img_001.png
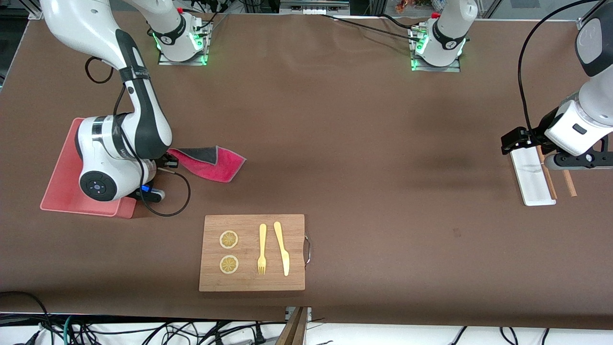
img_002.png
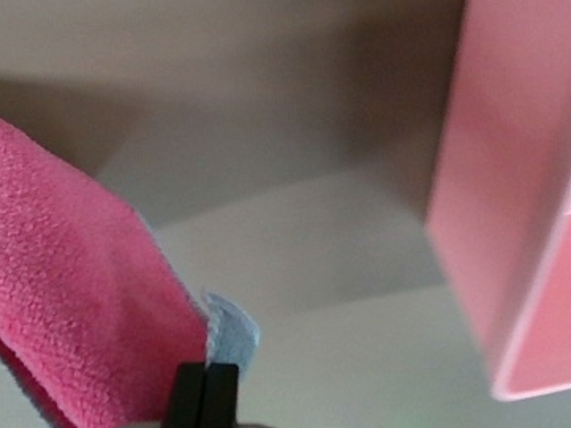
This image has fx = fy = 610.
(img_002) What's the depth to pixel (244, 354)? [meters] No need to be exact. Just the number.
0.16
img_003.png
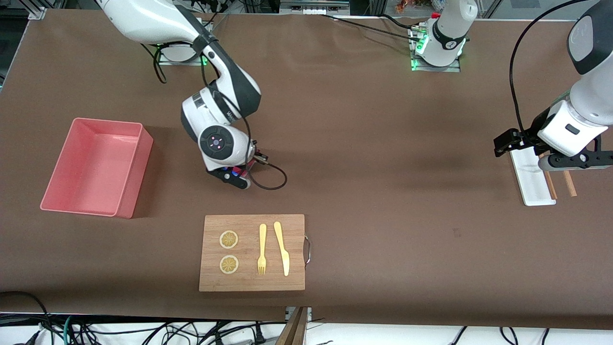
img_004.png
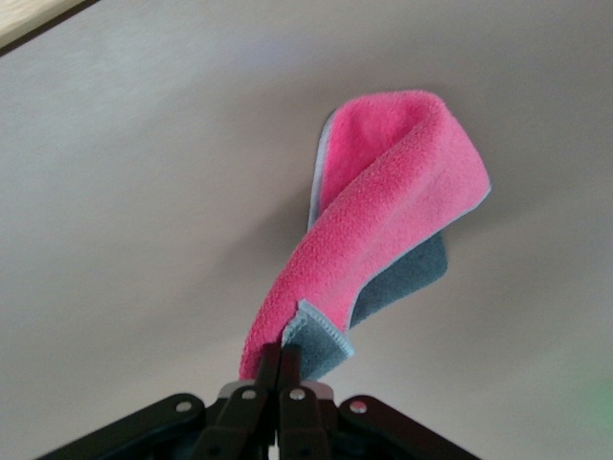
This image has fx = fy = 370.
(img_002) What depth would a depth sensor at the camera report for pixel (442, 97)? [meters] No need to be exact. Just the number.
0.29
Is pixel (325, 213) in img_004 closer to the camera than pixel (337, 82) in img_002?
Yes.
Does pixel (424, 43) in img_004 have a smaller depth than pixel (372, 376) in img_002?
Yes.
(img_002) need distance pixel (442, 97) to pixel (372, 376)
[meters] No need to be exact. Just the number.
0.22
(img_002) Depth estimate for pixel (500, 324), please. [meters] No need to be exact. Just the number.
0.27
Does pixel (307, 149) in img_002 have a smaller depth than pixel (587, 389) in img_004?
Yes.
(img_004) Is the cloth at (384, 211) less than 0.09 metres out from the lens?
No.
